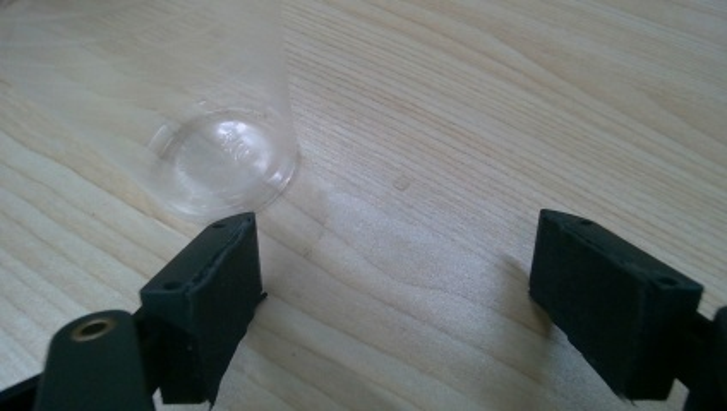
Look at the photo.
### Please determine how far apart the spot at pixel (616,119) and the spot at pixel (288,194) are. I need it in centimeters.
Roughly 11.8 centimeters.

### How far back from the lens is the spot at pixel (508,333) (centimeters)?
Roughly 9.6 centimeters.

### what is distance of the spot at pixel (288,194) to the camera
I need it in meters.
Roughly 0.118 meters.

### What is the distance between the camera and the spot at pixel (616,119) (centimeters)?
Roughly 13.3 centimeters.

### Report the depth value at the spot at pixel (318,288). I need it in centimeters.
Roughly 10.3 centimeters.

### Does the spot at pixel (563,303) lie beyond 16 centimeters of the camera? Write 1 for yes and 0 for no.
0

